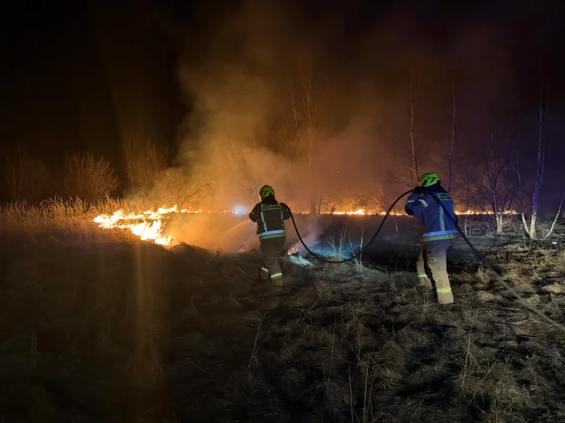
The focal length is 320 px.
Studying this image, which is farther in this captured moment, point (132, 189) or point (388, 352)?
point (132, 189)

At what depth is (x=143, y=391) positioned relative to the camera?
2.71 m

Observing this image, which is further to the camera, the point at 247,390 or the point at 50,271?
the point at 50,271

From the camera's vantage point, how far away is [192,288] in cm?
529

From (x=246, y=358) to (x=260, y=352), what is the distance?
0.53 ft

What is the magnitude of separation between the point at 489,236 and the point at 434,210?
560 cm

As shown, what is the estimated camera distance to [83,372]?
2824 millimetres

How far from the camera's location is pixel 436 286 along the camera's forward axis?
443 cm

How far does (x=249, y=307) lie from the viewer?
4699 millimetres

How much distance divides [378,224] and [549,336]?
8.74m

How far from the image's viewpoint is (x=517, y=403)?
2.35m

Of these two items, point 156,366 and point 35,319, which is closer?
point 156,366

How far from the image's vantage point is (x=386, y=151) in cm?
1820

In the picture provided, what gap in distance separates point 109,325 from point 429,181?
15.2ft

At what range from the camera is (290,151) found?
17797 millimetres

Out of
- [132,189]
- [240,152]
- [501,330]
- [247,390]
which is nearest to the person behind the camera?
[247,390]

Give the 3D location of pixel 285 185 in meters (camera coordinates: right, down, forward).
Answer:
(0.15, -1.45, 17.61)

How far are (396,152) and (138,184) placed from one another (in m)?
15.9

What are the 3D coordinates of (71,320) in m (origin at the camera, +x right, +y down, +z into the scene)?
(-2.44, 1.26, 3.68)

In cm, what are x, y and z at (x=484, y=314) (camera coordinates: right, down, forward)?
(245, 125, 387)

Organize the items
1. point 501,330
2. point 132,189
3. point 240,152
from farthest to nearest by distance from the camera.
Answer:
point 132,189 → point 240,152 → point 501,330

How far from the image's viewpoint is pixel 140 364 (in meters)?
3.04

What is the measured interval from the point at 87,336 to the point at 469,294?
4979 millimetres
